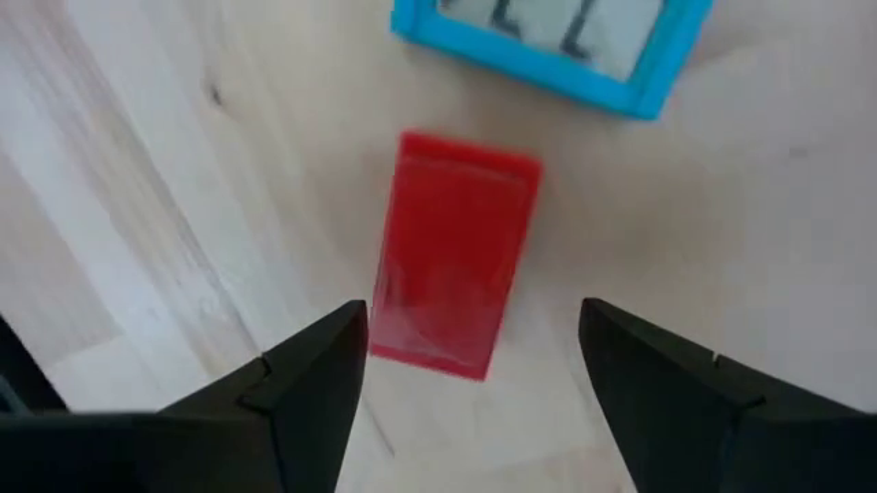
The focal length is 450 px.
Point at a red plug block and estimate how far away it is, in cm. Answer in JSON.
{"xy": [463, 184], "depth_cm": 10.5}
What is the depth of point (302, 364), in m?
0.07
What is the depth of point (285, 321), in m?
0.14
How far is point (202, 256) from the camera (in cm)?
14.3
